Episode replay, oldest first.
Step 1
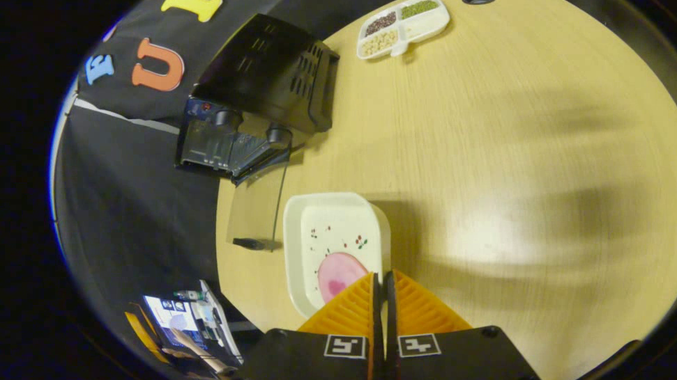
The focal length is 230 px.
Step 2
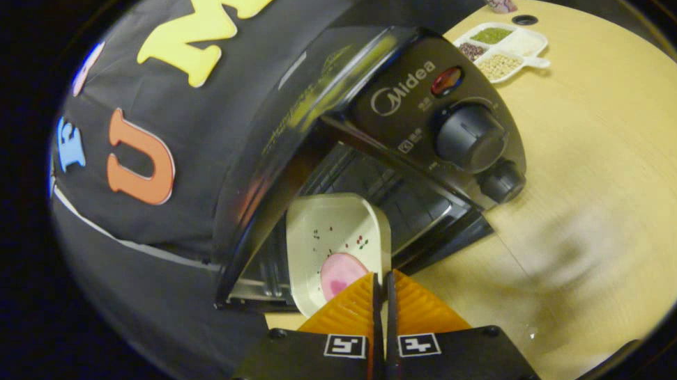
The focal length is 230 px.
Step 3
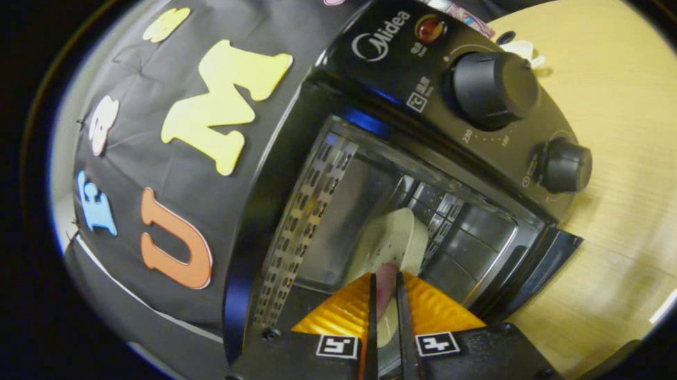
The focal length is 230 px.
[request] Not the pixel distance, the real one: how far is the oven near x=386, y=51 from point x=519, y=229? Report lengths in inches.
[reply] 5.9 in
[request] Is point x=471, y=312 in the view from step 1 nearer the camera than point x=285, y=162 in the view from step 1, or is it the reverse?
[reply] point x=471, y=312 in the view from step 1
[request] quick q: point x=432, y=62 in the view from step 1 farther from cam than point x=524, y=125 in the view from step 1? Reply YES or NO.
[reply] YES
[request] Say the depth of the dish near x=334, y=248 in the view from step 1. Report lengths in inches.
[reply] 8.2 in
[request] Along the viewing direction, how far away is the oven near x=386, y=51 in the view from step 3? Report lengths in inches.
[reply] 2.3 in
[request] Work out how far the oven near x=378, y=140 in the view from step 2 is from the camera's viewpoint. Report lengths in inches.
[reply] 3.4 in
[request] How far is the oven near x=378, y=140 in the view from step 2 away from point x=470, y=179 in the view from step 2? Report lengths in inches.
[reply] 3.2 in
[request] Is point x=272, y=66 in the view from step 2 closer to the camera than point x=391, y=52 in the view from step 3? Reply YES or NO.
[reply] NO
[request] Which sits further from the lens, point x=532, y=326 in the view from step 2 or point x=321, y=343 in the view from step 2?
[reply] point x=532, y=326 in the view from step 2
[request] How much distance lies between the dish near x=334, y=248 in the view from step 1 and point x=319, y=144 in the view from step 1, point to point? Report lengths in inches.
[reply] 7.6 in
